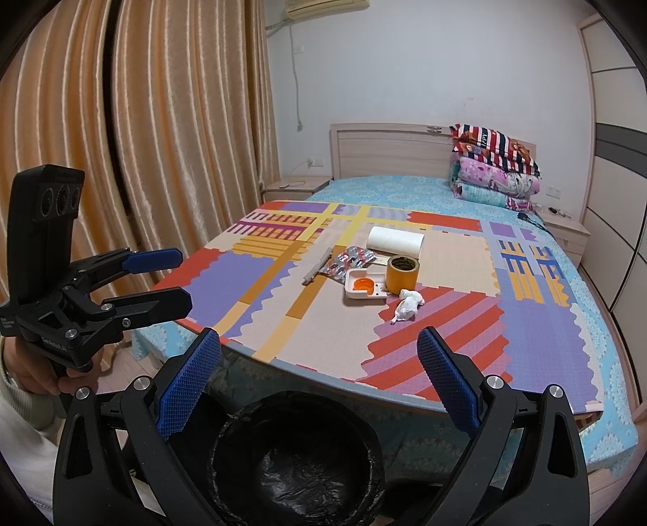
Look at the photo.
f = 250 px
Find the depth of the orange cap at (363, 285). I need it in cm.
36.9 cm from the camera.
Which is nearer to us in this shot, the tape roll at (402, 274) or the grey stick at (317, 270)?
The closer one is the tape roll.
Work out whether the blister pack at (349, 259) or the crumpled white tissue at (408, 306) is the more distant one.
the blister pack
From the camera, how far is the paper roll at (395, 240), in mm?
The camera is 430 mm from the paper roll at (395, 240).
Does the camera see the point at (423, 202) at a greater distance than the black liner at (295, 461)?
yes
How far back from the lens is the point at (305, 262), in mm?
Maybe 449 mm.
